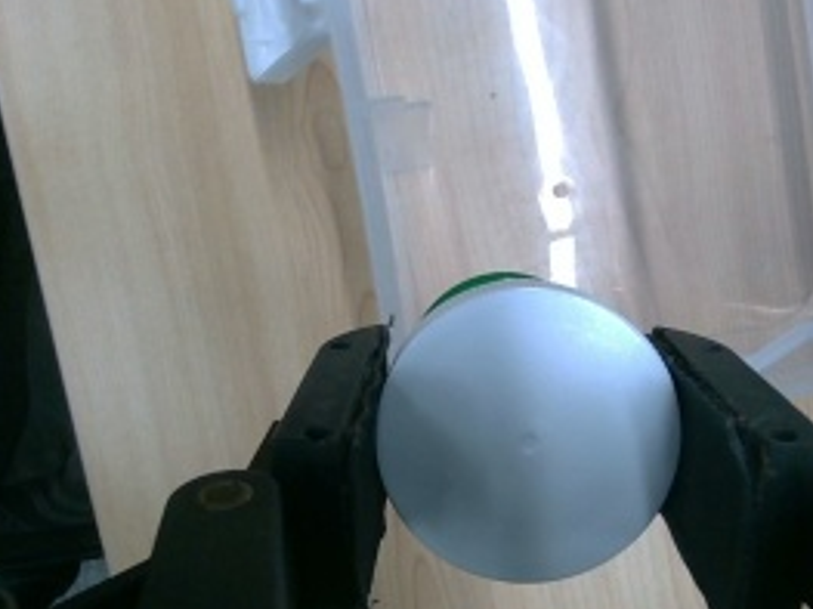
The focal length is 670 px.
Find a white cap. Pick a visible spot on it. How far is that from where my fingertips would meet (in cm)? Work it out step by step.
Where the fingertips would meet: at (512, 388), depth ≈ 11.2 cm
White cap: at (530, 406), depth ≈ 8.4 cm
Ahead = object depth - fingertip depth = 8.4 - 11.2 = -2.8 cm
Right of the fingertips ≈ 0.0 cm
Down from the fingertips ≈ 0.0 cm
Straight-line distance = √(ahead² + right² + down²) = √((-2.8)² + 0.0² + 0.0²) = 2.8 cm
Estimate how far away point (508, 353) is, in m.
0.084
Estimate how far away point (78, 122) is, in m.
0.276
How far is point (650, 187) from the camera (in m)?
0.284
